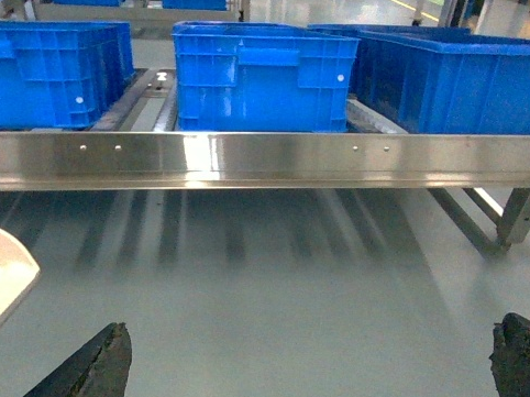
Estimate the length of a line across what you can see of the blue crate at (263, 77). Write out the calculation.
True size ≈ 30.9 cm
Edges: (178, 76), (347, 78)
Apparent size = √((347 - 178)² + (78 - 76)²) = 169 px
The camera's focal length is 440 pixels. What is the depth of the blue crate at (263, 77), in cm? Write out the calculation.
Depth = focal length × true size / apparent size = 440 × 30.9 / 169 = 80.4 cm
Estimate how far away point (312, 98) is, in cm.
84.2
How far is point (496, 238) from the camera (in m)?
1.145
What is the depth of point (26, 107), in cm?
83.3
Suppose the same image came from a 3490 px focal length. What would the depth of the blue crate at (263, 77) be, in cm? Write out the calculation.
Depth = focal length × true size / apparent size = 3490 × 30.9 / 169 = 638.1 cm
